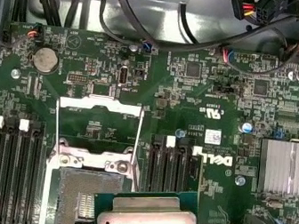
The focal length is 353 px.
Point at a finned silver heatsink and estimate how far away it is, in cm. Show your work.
Location: (292, 167)
Endpoints: (287, 194), (292, 142)
Apparent size = √((292 − 287)² + (194 − 142)²) = 52 px
Real size ≈ 4.1 cm
Distance = focal length × real size / apparent size = 353 × 4.1 / 52 = 27.8 cm
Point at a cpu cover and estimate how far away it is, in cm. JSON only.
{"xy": [100, 103], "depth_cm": 29.1}
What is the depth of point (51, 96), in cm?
29.1
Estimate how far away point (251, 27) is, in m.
0.311
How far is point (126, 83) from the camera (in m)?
0.293
